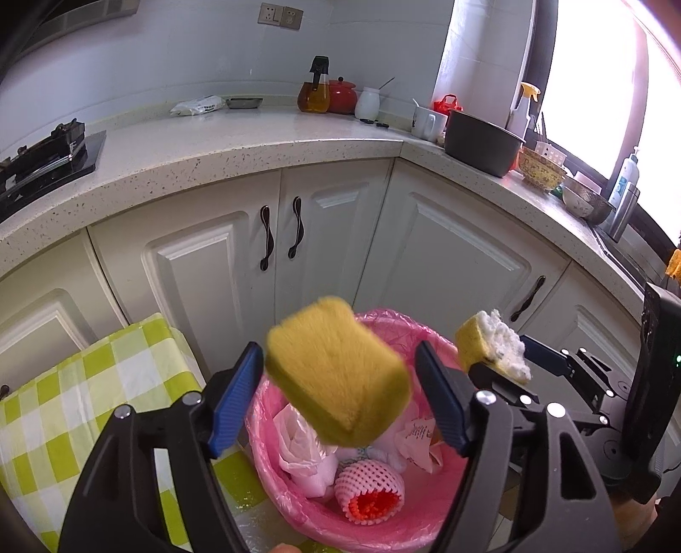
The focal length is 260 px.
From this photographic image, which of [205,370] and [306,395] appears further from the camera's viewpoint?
[205,370]

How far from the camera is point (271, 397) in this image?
0.208m

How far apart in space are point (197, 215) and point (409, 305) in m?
0.573

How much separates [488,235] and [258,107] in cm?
75.2

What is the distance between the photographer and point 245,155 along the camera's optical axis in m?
0.283

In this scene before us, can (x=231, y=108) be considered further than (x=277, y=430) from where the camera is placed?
Yes

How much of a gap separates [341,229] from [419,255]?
0.200 metres

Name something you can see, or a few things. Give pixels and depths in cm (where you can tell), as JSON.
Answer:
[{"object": "speckled counter", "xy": [256, 145], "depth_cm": 28.5}, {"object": "plain yellow sponge", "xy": [336, 370], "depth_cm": 11.8}, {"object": "worn sponge", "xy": [490, 345], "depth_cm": 15.3}, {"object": "green-and-white checked cloth", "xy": [85, 383]}]

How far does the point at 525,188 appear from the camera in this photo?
18.76 inches

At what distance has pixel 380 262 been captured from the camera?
0.720 m

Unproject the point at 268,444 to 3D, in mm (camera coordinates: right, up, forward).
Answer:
(-56, -130, 173)

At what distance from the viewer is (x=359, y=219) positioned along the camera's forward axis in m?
0.616

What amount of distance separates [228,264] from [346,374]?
350 mm

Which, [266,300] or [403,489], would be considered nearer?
[403,489]

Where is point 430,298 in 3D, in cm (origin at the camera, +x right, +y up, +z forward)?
(23.3, -4.8, 64.4)

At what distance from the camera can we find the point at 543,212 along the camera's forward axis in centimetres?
34.8

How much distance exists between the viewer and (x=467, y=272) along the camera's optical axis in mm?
538

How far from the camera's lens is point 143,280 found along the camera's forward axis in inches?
11.54
